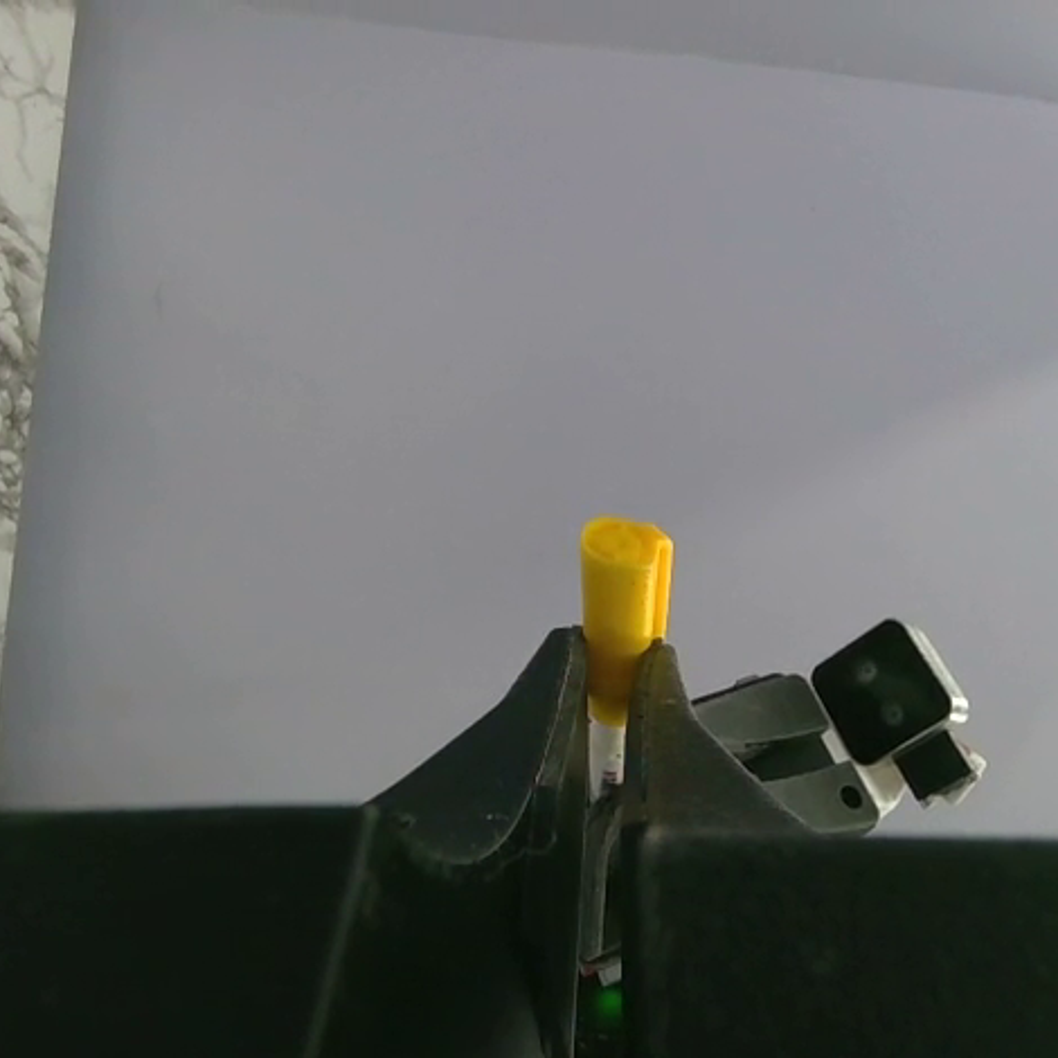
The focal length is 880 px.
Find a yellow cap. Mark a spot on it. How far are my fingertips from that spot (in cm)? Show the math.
Where the fingertips would meet: pixel (602, 662), depth ≈ 14.9 cm
Yellow cap: pixel (626, 557), depth ≈ 12.6 cm
Forward = object depth - fingertip depth = 12.6 - 14.9 = -2.3 cm
Right of the fingertips ≈ 0.4 cm
Down from the fingertips ≈ -1.8 cm
Straight-line distance = sqrt(forward^2 + right^2 + down^2) = sqrt((-2.3)^2 + 0.4^2 + (-1.8)^2) = 2.9 cm
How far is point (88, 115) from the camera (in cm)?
73.4
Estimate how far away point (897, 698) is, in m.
0.308
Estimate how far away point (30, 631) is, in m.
0.711
